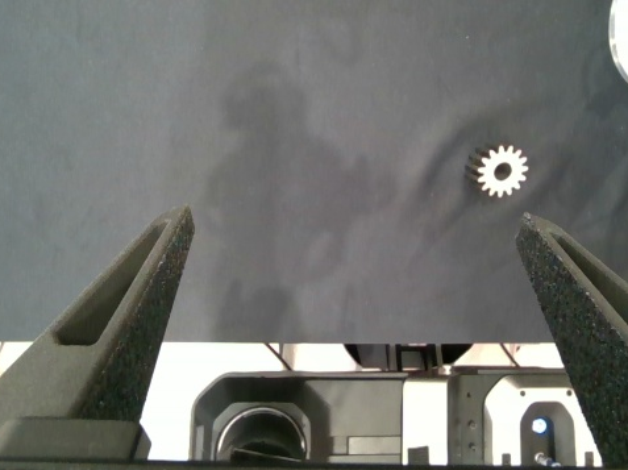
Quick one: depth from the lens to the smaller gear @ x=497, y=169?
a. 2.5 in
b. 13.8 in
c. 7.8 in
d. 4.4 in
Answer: b.
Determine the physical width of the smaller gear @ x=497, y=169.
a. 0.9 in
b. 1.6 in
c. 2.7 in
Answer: b.
